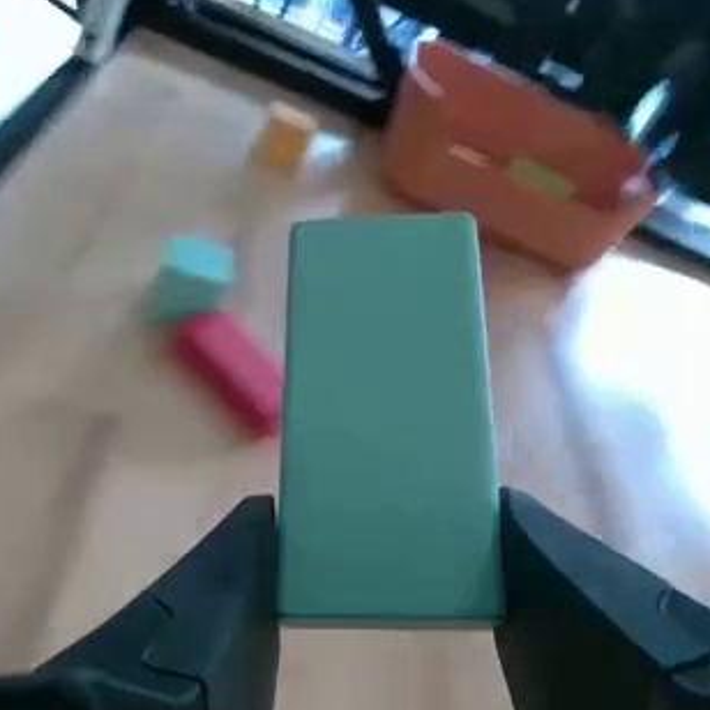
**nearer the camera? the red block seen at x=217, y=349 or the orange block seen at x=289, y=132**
The red block is in front.

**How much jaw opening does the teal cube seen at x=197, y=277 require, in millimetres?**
Somewhere near 28 millimetres.

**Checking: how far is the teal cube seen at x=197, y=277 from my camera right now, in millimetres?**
319 millimetres.

